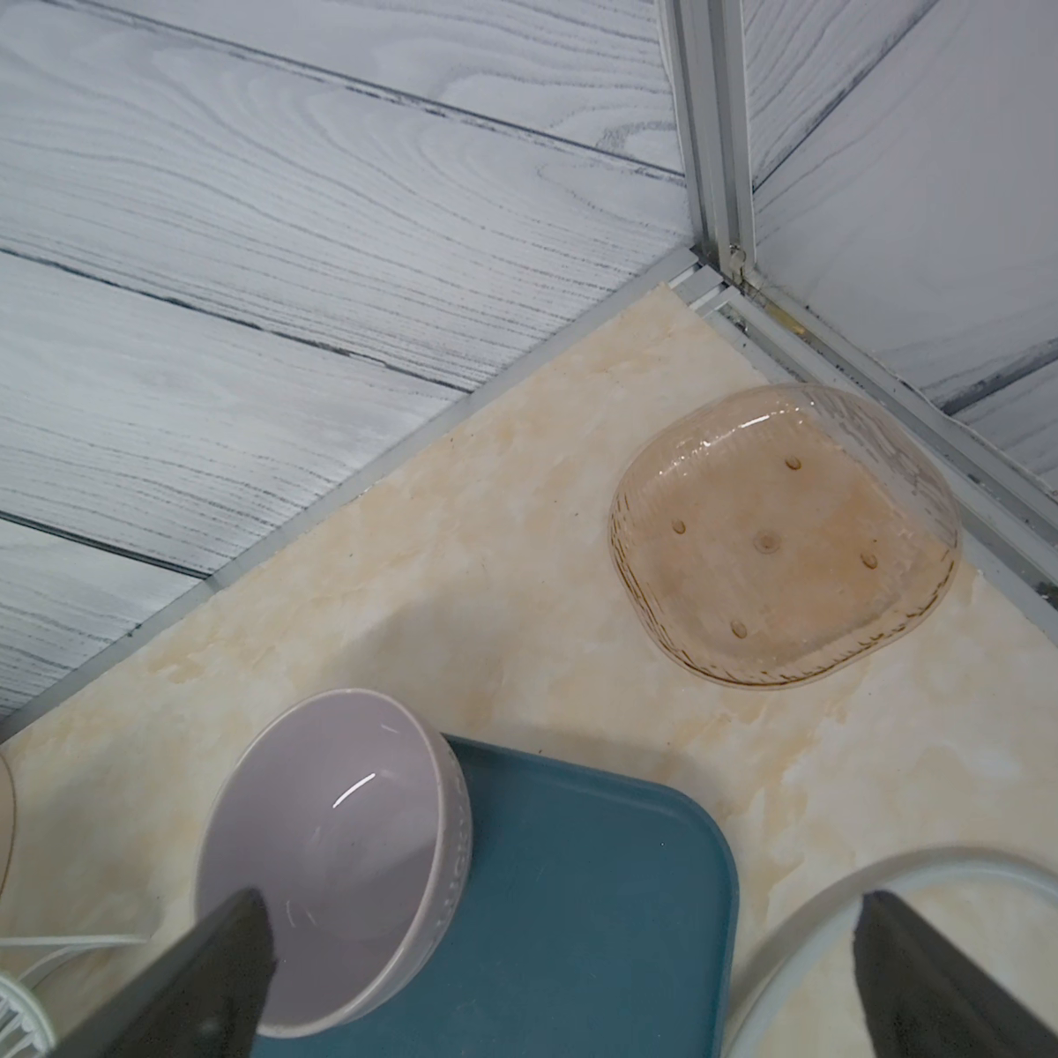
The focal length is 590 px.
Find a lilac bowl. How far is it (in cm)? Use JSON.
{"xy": [337, 828], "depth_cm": 27.1}
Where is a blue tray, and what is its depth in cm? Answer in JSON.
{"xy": [584, 953], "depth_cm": 23.4}
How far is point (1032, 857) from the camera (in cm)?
20.8
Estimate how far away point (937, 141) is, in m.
0.27
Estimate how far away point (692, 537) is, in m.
0.30
